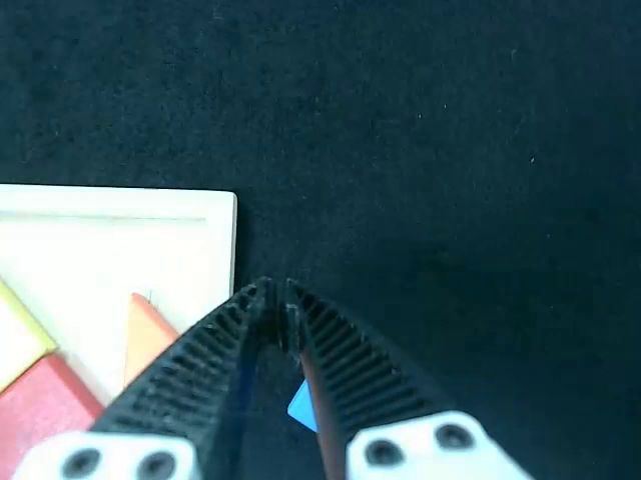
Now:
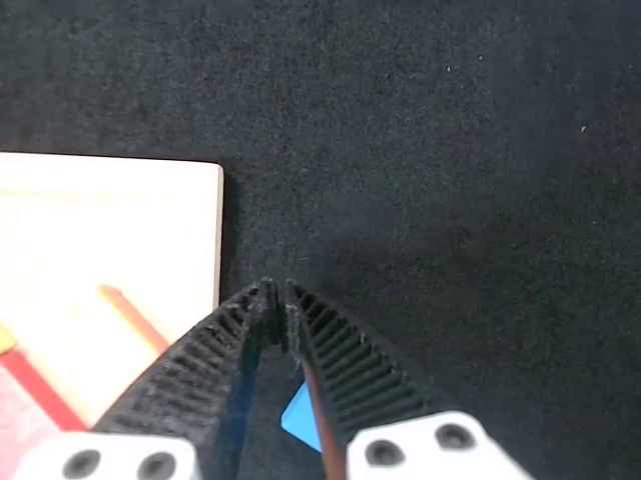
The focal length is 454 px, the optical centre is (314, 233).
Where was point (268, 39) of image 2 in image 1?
[273, 95]
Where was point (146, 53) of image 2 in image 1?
[175, 108]
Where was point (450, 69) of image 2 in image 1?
[420, 116]
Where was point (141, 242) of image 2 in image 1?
[167, 259]
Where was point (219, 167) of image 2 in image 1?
[234, 194]
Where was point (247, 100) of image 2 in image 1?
[257, 143]
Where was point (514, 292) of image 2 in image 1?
[485, 296]
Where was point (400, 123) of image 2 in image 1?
[381, 158]
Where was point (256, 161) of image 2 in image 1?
[264, 191]
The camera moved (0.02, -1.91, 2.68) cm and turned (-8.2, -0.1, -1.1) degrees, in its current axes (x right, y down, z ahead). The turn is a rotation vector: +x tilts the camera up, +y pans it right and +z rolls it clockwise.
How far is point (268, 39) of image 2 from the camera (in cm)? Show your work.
In image 1: (273, 95)
Lens distortion: small
Corrected for the turn = (273, 95) rotated by (8.2, 0.1, 1.1) degrees = (275, 19)
Shift in y = 19 - 39 = -20 px
Pixels from centre = 19 - 233 = -214 px
Depth = (focal length * move down - pixels from centre * move ahead) / shift = (454 * (-1.91) - (-214) * 2.68) / (-20) = (-867.14 - (-573.52)) / (-20) = -293.62 / (-20) = 14.7 cm
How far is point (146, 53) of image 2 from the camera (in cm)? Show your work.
In image 1: (175, 108)
Lens distortion: small
Corrected for the turn = (175, 108) rotated by (8.2, 0.1, 1.1) degrees = (172, 32)
Shift in x = 172 - 146 = 26 px
Pixels from centre = 172 - 314 = -142 px
Depth = (focal length * move right - pixels from centre * move ahead) / shift = (454 * 0.02 - (-142) * 2.68) / 26 = (9.08 - (-380.56)) / 26 = 389.64 / 26 = 15.0 cm
